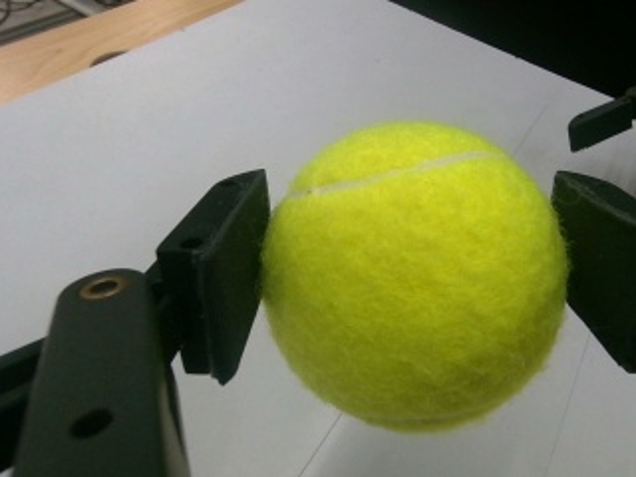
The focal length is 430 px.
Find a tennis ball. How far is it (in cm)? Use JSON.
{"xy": [414, 267], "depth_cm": 7.5}
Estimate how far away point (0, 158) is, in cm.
25.7
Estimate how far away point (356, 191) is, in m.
0.079
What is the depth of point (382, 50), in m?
0.408
